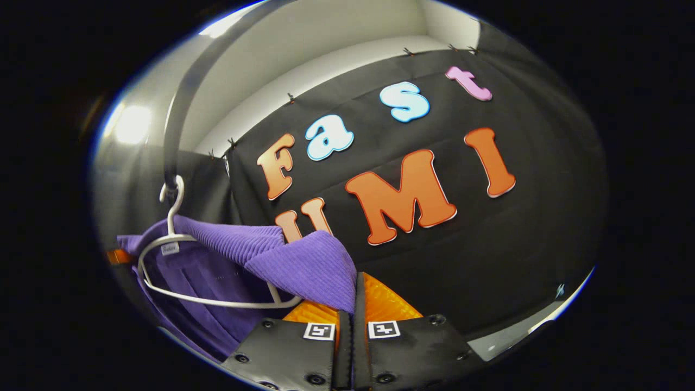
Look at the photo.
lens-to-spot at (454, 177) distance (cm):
57.8
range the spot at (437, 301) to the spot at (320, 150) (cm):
99.8
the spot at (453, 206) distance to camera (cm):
57.7
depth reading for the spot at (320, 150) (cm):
82.6
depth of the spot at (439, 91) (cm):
59.3
